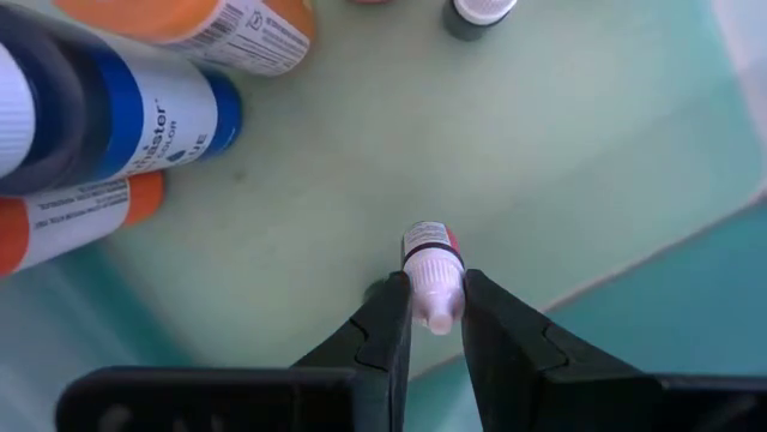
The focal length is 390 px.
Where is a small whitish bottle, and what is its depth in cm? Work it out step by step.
Position in the image: (430, 267)
Endpoints: (411, 283), (464, 271)
Span in pixels = √((464 − 411)² + (283 − 271)²) = 54 px
Physical span ≈ 1.5 cm
Distance = focal length × physical span ÷ span in pixels = 390 × 1.5 ÷ 54 = 10.8 cm
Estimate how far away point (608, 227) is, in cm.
15.0
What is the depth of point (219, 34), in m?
0.079
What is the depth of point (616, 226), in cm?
15.0
